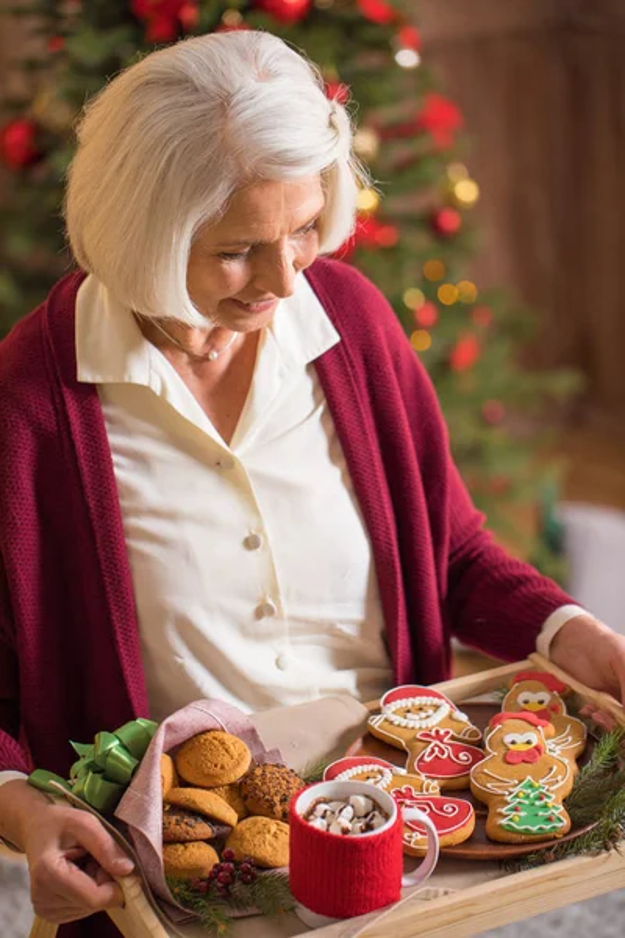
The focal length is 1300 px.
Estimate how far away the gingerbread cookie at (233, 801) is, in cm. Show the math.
Endpoints: (221, 785), (247, 815)
Real span ≈ 3.6 cm
Span in the image = √((247 - 221)² + (815 - 785)²) = 40 px
Depth = focal length × real span / span in the image = 1300 × 3.6 / 40 = 117.0 cm
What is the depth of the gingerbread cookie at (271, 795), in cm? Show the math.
Endpoints: (238, 785), (304, 785)
Real span ≈ 6.0 cm
Span in the image = 304 - 238 = 66 px
Depth = focal length × real span / span in the image = 1300 × 6.0 / 66 = 118.2 cm
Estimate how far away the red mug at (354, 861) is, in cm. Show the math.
Endpoints: (288, 853), (438, 853)
Real span ≈ 12.2 cm
Span in the image = 438 - 288 = 150 px
Depth = focal length × real span / span in the image = 1300 × 12.2 / 150 = 105.7 cm
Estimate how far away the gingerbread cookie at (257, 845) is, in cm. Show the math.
Endpoints: (225, 844), (289, 844)
Real span ≈ 5.6 cm
Span in the image = 289 - 225 = 64 px
Depth = focal length × real span / span in the image = 1300 × 5.6 / 64 = 113.7 cm
